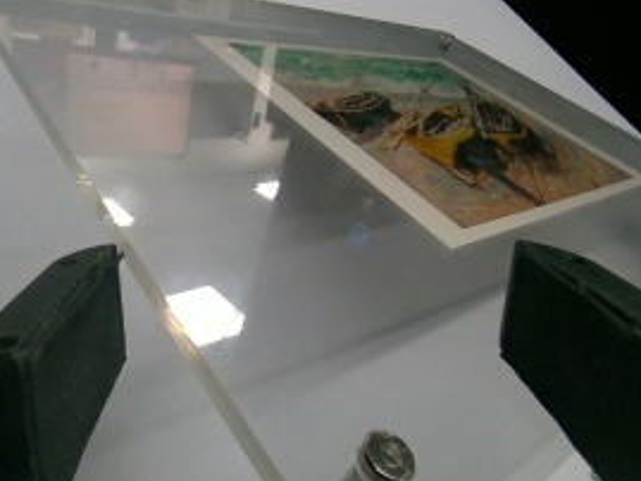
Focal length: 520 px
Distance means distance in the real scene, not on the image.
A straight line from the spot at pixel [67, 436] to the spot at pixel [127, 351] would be 0.069 m long.
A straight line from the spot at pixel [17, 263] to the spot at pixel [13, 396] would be 0.089 m long.
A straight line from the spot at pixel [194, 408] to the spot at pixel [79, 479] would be 0.033 m long.
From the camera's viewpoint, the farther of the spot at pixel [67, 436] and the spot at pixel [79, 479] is the spot at pixel [79, 479].
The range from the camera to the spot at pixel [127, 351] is 0.134 m.
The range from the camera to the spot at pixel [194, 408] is 0.133 m.
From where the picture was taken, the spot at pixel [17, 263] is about 0.132 m away.
